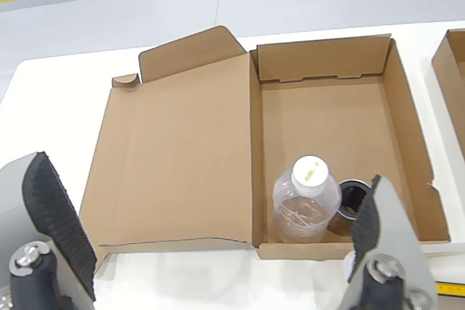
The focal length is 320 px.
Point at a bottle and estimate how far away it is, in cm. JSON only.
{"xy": [308, 196], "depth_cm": 28.4}
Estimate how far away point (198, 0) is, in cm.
199.0
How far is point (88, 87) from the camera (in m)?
0.615
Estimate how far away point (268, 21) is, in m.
1.797
